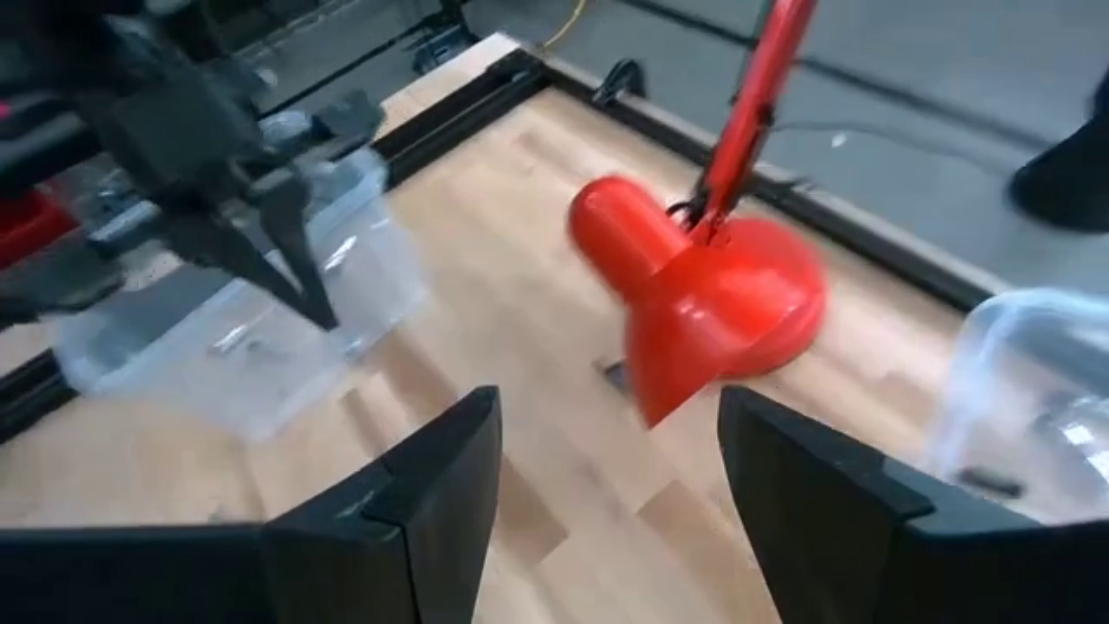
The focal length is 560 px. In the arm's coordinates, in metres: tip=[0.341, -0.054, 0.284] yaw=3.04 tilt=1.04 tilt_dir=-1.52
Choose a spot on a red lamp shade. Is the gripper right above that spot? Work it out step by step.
Red lamp shade: pixel (725, 297)
Spot straight below the gripper: below the image
Offset right in the image ≈ 0.037 m
Offset up in the image ≈ 0.125 m
Image right, in the arm's axes = (cos(yaw), sin(yaw)) = (cos(3.04), sin(3.04)) = (-0.995, 0.101)
Image up, in the arm's axes = (-sin(yaw), cos(yaw)) = (-0.101, -0.995)
Move = offset right × image right + offset up × image up = 0.037 × (-0.995, 0.101) + 0.125 × (-0.101, -0.995) = (-0.049, -0.121) m
New position = tip + move = (0.341, -0.054) + (-0.049, -0.121) = (0.292, -0.175) m
Length of the move = √((-0.049)² + (-0.121)²) = 0.131 m
Lined up (within 0.02 m)? 0.131 ≥ 0.02, so no
